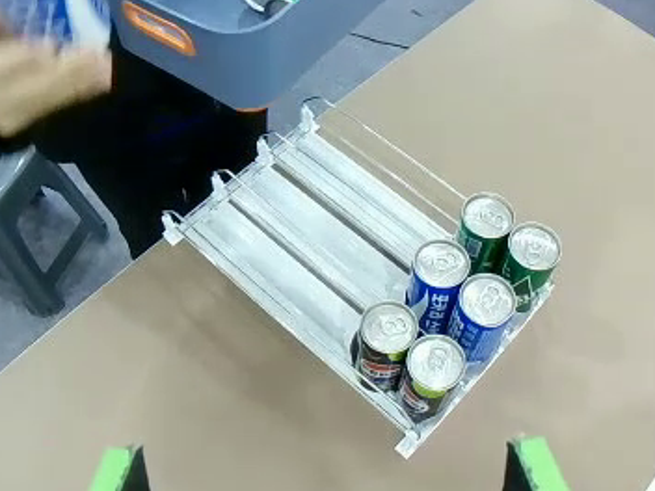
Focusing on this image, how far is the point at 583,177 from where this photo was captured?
0.81m

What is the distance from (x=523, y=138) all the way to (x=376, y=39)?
1517 millimetres

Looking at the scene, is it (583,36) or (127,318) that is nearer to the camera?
(127,318)

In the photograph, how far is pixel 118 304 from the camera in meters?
0.74

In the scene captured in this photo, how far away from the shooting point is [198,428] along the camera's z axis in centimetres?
66.2

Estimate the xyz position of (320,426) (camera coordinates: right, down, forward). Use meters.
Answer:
(-0.007, 0.184, 0.664)

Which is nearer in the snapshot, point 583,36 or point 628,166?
point 628,166

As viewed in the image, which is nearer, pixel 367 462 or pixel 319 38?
pixel 319 38

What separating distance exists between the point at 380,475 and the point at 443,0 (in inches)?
82.44

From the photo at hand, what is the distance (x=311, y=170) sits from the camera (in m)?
0.82

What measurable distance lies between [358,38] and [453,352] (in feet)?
6.13

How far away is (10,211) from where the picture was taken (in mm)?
1433

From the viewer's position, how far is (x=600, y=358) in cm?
69.4

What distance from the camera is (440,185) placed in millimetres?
808

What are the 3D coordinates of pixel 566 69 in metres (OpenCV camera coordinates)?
(0.348, -0.256, 0.911)

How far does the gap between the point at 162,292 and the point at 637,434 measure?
549 mm

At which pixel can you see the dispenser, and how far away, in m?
(291, 220), 0.783 m

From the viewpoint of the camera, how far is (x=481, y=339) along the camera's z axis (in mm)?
587
